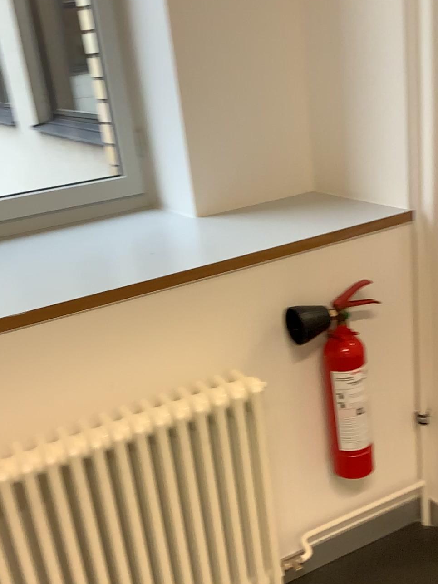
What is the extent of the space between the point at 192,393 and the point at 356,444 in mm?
518

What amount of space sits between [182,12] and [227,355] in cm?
92

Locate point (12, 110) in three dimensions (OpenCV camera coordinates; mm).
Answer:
(-1345, -1178, 4854)

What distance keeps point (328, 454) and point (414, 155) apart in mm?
812

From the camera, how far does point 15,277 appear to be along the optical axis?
1719mm

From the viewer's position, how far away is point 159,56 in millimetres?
2123

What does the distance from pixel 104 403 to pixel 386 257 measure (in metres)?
0.82

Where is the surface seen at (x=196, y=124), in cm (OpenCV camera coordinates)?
(-6, -47, 205)

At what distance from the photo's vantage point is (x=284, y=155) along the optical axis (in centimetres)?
220

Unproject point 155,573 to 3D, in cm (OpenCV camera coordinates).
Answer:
(-15, 64, 162)

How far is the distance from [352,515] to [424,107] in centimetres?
114

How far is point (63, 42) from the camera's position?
4.52 metres

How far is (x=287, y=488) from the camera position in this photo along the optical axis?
6.31ft

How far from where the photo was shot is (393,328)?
1.95 metres

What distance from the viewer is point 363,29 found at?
6.29 feet

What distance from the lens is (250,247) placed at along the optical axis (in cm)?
172

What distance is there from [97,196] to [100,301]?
0.80 meters

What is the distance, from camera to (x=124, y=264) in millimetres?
1712
